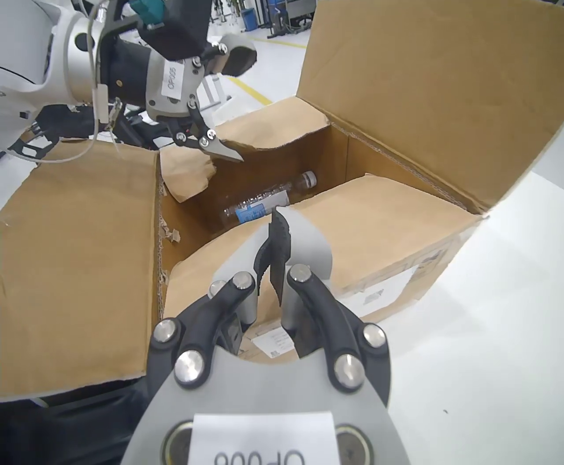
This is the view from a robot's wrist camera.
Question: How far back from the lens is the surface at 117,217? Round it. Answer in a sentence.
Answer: The distance between the lens and the surface at 117,217 is 20 cm.

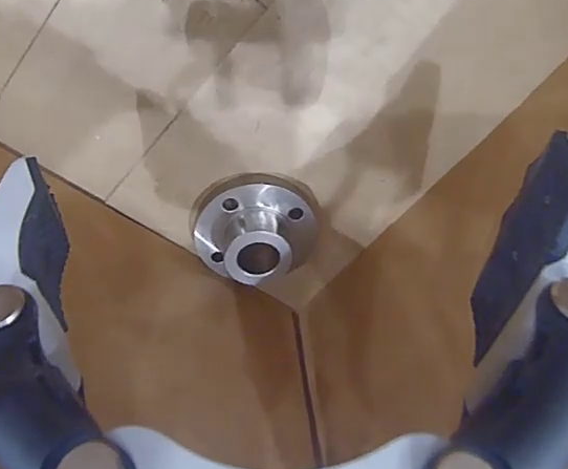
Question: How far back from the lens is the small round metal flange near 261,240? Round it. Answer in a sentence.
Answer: The distance between the lens and the small round metal flange near 261,240 is 22 cm.

